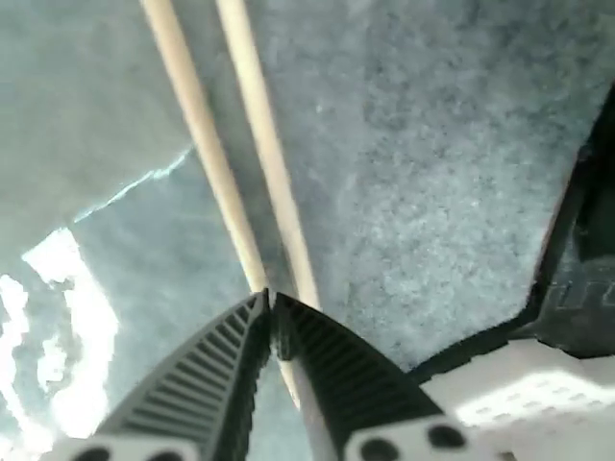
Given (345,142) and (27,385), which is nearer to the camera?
(345,142)

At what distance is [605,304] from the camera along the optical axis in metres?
0.148

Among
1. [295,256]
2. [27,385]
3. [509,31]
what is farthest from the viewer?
[27,385]

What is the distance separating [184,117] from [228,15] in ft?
0.083

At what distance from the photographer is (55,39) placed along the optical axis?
0.093 metres

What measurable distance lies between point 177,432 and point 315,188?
67mm

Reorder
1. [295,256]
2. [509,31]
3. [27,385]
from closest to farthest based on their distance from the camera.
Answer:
[509,31], [295,256], [27,385]

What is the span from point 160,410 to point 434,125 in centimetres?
9.0

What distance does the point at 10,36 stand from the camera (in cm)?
9.2

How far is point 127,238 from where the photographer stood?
0.400ft

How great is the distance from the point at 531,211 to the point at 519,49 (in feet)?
0.156

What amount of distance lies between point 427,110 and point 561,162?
42 millimetres

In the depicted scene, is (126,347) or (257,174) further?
(126,347)

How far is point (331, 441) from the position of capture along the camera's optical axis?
3.06 inches

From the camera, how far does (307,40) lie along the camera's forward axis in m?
0.097

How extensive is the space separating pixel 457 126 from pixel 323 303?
0.067 metres

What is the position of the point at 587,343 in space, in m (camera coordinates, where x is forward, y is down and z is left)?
(0.157, 0.040, -0.102)

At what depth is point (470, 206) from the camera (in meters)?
0.124

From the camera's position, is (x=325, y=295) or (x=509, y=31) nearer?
(x=509, y=31)

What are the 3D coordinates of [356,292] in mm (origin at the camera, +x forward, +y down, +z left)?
(140, 19, -16)

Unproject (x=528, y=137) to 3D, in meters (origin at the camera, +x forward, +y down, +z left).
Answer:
(0.113, -0.025, -0.058)

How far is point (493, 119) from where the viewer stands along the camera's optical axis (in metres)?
0.110

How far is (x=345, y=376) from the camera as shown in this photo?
0.093 m
